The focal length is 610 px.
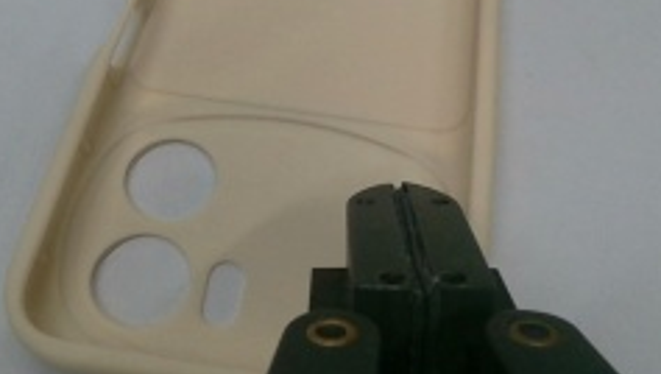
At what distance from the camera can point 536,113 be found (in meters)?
0.132

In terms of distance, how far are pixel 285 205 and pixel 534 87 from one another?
6.2cm

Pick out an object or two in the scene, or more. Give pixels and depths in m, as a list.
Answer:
- case [330, 18]: 0.143 m

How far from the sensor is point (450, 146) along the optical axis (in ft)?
0.420

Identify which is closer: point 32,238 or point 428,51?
point 32,238

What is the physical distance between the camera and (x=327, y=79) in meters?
0.135

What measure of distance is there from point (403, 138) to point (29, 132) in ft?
0.261

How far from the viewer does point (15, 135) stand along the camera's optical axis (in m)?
0.129

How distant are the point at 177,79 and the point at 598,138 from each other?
93 millimetres

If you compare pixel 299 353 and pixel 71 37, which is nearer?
pixel 299 353

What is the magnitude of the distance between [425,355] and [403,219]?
0.072ft

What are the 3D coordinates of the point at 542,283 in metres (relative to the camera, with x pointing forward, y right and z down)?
(0.115, 0.041, 0.018)

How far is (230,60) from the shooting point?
0.138 metres

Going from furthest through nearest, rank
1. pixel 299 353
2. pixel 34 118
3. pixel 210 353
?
pixel 34 118, pixel 210 353, pixel 299 353

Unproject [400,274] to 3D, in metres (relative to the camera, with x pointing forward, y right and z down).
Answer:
(0.076, 0.009, 0.011)

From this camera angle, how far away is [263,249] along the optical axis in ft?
0.386

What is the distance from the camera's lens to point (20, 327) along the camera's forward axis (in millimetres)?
109

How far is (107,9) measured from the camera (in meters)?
0.144
